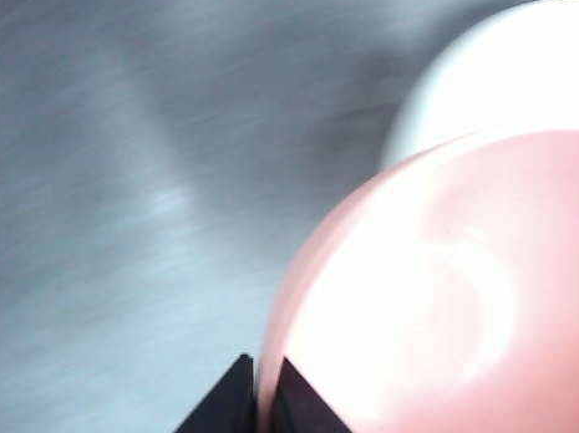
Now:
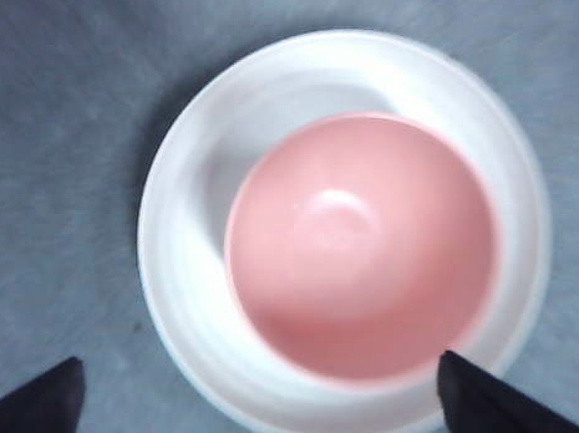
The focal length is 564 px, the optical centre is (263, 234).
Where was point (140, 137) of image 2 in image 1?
[415, 30]
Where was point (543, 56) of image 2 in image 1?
out of view
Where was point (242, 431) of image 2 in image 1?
hidden
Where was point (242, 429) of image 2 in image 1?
hidden
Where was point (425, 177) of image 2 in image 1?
out of view
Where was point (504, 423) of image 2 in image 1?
on the gripper
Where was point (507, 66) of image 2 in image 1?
out of view
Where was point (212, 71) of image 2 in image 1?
out of view
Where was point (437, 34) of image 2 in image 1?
out of view
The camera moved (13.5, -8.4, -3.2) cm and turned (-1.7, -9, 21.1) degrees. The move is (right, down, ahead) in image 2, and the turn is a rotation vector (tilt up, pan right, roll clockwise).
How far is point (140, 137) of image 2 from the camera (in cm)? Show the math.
Same point in image 1: (415, 30)
Lens distortion: small
With the camera's turn undone = (415, 30) rotated by (1.7, 9, -21.1) degrees = (421, -59)
Shift in x = 421 − 140 = 281 px
Pixels from centre = 421 − 263 = 158 px
Depth = (focal length × move right − pixels from centre × move ahead) / shift = (564 × 13.5 − 158 × (-3.2)) / 281 = (7614 − (-505.6)) / 281 = 8119.6 / 281 = 28.9 cm
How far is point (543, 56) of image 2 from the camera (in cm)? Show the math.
Same point in image 1: out of view, so can't triangulate
Estimated depth ≈ 30.8 cm
